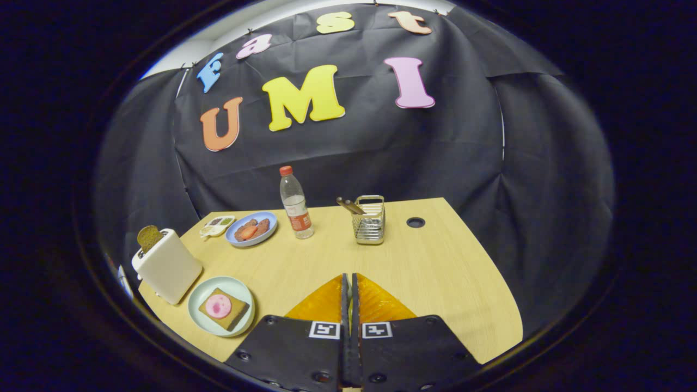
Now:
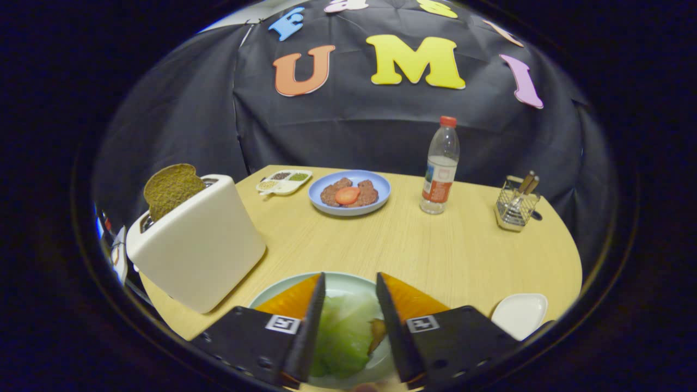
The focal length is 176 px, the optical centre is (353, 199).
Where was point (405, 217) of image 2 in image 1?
[284, 243]
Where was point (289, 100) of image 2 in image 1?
[216, 154]
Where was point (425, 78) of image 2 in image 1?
[309, 116]
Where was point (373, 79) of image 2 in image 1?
[270, 127]
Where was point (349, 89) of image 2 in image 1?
[255, 139]
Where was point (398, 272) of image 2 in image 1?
[263, 280]
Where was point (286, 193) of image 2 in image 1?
[217, 234]
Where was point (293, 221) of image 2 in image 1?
[219, 253]
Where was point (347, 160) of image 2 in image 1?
[264, 201]
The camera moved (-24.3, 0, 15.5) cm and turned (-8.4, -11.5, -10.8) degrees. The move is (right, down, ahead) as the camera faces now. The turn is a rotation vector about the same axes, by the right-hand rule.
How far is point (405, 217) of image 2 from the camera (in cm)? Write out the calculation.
Same point in image 1: (284, 243)
Lens distortion: too large to triangulate
Depth by eye ≈ 36.4 cm
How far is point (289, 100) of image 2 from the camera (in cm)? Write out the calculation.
Same point in image 1: (216, 154)
Lens distortion: too large to triangulate
Depth by eye ≈ 62.7 cm
